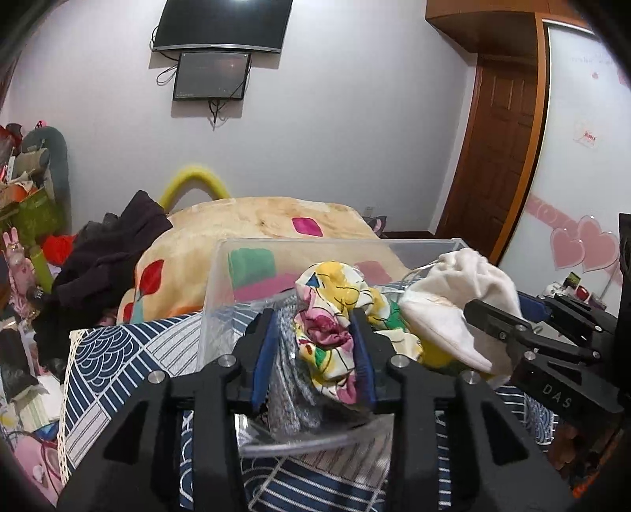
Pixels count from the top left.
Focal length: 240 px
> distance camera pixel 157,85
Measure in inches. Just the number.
33.7
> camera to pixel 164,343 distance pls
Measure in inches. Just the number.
6.8
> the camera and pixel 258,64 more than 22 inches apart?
Yep.
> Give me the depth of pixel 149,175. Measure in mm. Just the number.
1112
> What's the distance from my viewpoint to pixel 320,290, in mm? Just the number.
117
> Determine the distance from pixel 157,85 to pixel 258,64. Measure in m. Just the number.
0.580
